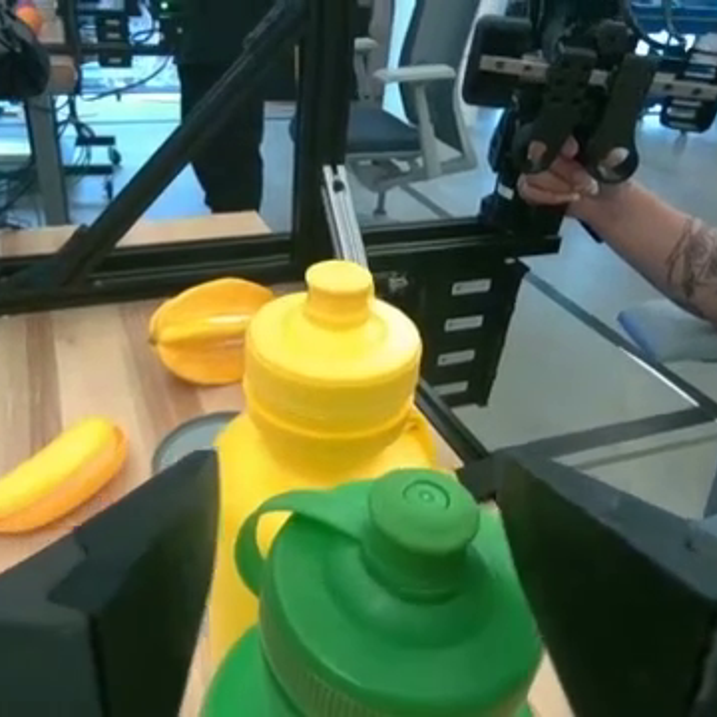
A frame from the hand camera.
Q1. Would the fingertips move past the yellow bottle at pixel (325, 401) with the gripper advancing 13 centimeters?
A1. yes

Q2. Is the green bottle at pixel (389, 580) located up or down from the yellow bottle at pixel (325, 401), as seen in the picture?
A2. down

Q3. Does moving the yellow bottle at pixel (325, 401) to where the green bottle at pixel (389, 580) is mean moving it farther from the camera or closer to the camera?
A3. closer

